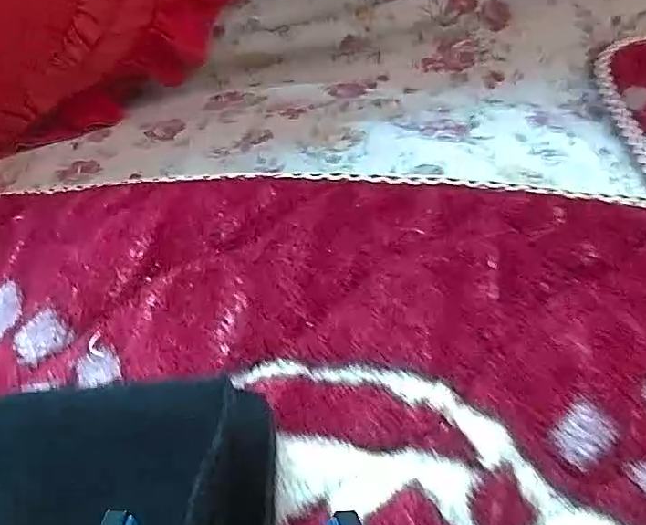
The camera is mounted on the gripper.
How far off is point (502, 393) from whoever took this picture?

16 cm

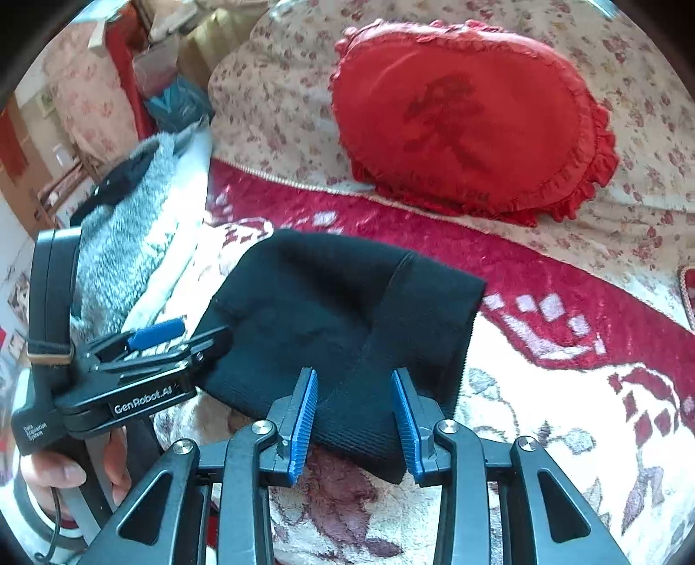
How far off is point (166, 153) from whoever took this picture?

38 cm

